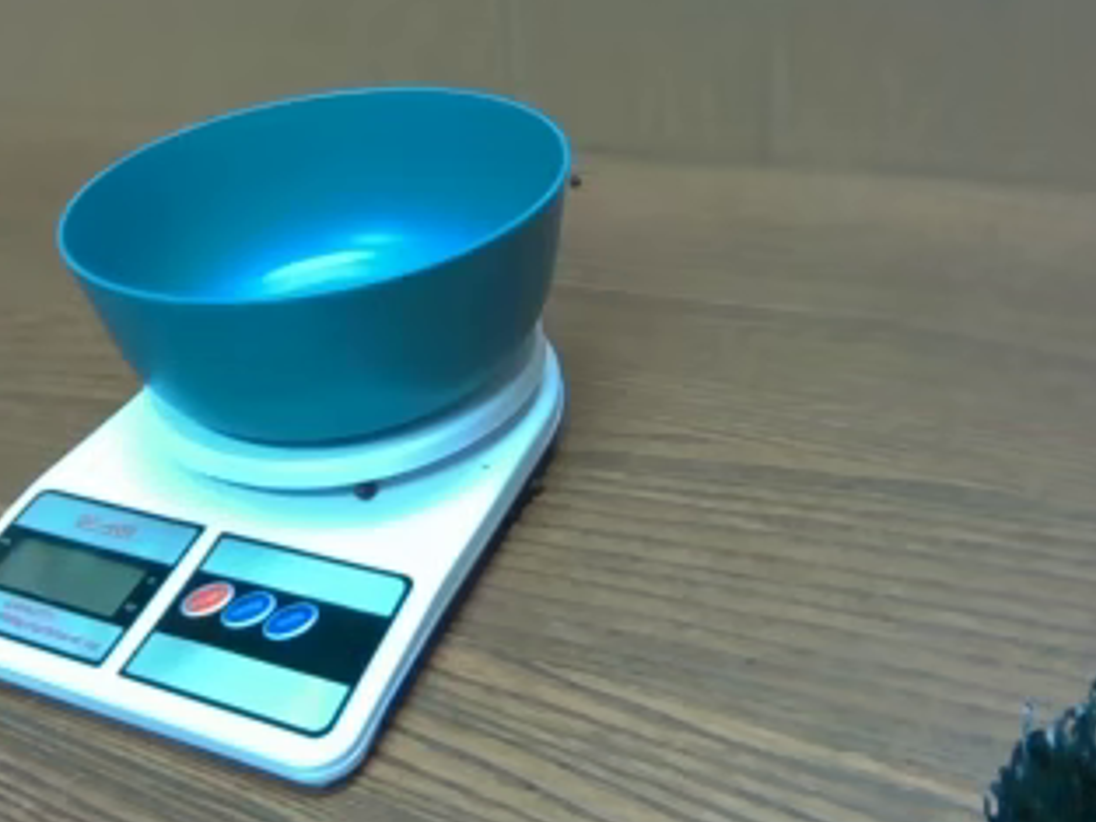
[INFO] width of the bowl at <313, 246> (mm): 136
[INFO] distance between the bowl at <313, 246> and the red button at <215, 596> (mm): 168
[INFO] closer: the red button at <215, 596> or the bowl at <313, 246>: red button
